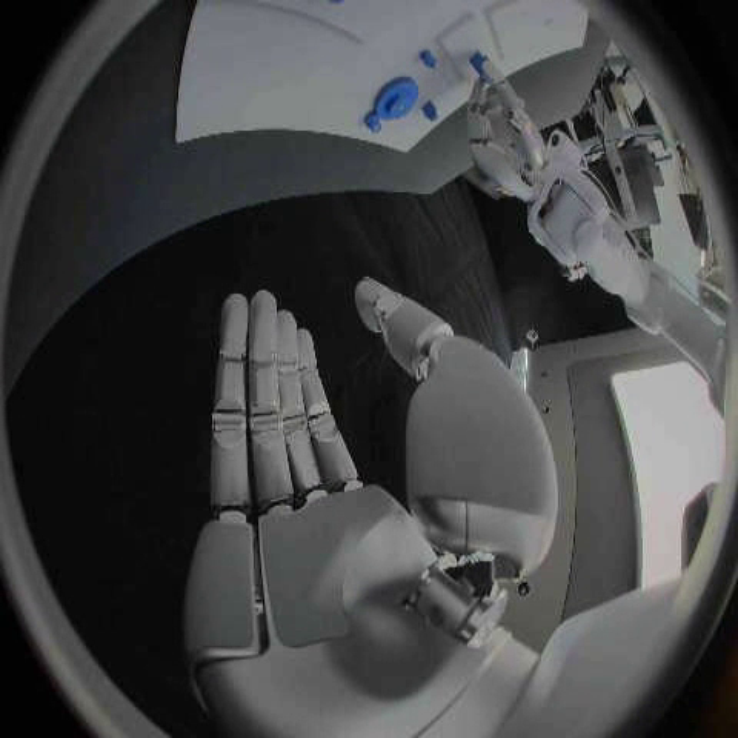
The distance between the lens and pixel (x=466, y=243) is 173.6 centimetres.
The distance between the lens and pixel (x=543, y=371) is 227.1 centimetres.
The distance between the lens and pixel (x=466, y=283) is 165.8 centimetres.
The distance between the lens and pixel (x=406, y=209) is 106.3 centimetres.
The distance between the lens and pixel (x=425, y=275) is 116.7 centimetres.
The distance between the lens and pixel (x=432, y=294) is 122.2 centimetres.
